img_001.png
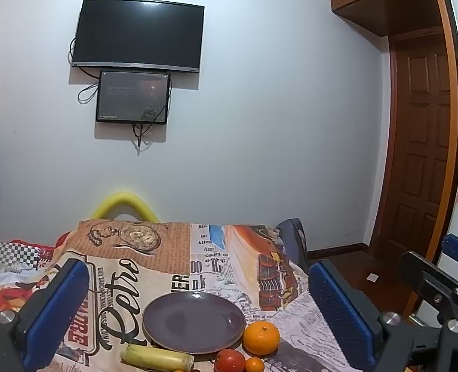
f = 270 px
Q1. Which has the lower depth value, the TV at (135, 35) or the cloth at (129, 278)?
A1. Should be the cloth.

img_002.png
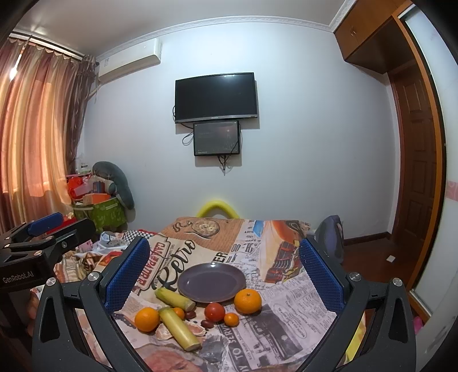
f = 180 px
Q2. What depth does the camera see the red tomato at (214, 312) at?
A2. Around 32cm.

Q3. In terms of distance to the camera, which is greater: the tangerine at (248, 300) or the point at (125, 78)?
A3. The point at (125, 78) is further away.

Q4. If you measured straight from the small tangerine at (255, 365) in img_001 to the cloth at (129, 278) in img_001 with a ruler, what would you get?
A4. It's about 35cm.

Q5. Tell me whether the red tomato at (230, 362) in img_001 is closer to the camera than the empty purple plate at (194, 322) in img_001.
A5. yes

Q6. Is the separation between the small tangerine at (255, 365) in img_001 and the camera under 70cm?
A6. yes

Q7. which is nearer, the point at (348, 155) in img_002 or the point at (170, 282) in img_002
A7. I'd say the point at (170, 282) in img_002.

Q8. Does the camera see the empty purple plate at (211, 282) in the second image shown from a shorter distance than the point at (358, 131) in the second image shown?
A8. yes

